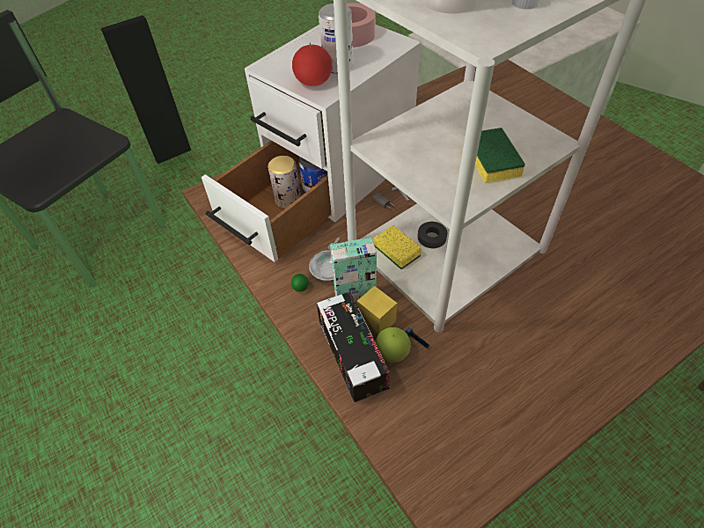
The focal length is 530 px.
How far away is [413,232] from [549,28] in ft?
2.08

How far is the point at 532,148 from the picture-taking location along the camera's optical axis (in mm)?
983

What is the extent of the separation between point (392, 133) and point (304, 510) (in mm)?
1148

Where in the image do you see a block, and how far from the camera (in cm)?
(377, 310), 105.4 cm

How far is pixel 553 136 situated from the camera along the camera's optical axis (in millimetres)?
1002

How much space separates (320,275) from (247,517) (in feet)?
2.77

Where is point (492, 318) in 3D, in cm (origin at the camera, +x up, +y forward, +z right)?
(-11.5, 111.5, 29.7)

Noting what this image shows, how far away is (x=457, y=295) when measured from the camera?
1140mm

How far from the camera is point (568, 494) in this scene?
5.152 feet

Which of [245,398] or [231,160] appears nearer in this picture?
[245,398]

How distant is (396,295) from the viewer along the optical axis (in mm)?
1161

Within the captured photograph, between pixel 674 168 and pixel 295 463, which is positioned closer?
pixel 674 168

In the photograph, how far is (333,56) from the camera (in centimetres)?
109.2

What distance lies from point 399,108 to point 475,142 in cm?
59.3

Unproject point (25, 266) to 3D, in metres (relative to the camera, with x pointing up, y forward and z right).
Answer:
(-0.009, 2.200, -1.365)

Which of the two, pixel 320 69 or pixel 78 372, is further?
pixel 78 372

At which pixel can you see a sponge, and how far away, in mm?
(397, 246), 1191 mm

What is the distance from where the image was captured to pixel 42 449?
1710 millimetres

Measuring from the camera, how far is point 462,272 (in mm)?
1178
